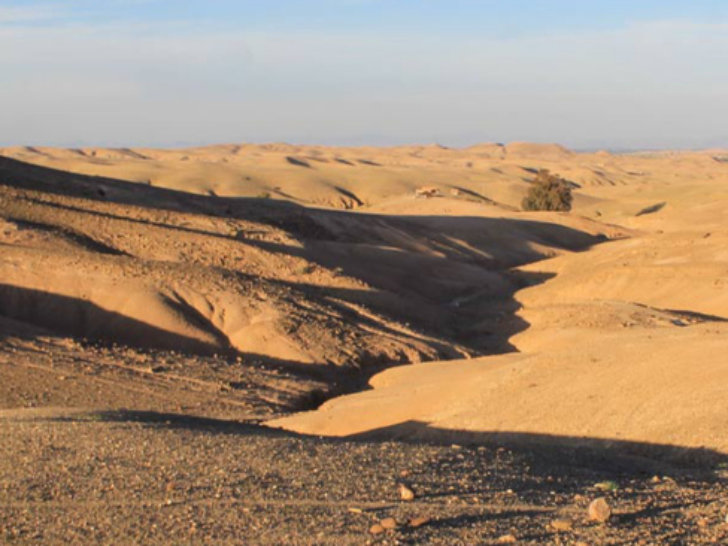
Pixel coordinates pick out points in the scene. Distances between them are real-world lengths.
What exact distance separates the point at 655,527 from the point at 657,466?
11.9ft

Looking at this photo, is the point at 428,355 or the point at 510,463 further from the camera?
the point at 428,355

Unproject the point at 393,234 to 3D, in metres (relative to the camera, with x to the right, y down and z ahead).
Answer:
(1.16, -1.52, 40.67)

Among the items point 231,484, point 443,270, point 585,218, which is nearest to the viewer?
point 231,484

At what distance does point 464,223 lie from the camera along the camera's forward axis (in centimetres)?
4717

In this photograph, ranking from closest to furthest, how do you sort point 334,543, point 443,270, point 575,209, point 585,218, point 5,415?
point 334,543, point 5,415, point 443,270, point 585,218, point 575,209

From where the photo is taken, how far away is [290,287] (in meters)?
24.0

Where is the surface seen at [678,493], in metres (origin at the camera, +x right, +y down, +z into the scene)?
(2.75, 1.93, 8.96)

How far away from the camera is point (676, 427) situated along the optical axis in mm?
12467

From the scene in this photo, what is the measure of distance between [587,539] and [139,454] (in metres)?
4.42

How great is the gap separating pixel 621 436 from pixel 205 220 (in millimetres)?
20348

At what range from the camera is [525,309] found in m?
28.6

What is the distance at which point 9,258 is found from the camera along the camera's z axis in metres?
21.7

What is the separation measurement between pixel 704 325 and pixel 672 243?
636 inches

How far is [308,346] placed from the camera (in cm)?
2093

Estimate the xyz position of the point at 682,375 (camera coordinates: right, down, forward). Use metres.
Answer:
(4.52, 1.45, 14.51)

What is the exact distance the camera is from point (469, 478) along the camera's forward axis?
30.7 feet

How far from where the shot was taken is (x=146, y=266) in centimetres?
2281

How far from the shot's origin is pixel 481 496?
8.63m

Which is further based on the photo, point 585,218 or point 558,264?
point 585,218

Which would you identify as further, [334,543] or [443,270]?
[443,270]

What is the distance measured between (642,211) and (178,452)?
6510 cm

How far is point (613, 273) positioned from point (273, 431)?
2136 centimetres
